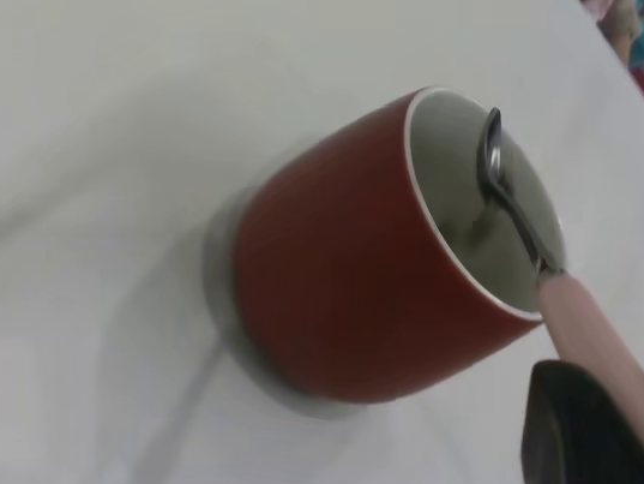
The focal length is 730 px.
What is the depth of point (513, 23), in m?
0.57
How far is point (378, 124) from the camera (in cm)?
22.7
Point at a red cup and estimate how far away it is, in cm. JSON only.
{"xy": [371, 293], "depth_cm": 21.5}
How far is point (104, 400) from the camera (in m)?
0.22
